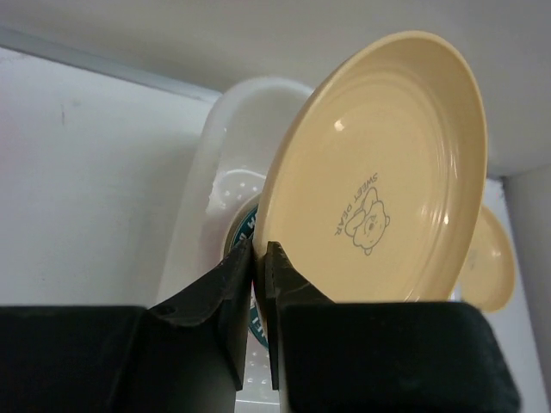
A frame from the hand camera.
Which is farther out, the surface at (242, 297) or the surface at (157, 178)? the surface at (157, 178)
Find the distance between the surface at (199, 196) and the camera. Roughly 241mm from the viewpoint.
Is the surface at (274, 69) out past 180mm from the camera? yes
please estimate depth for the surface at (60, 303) 309mm, roughly.
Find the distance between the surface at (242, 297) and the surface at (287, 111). My estimate is 269mm.
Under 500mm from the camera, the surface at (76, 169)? yes
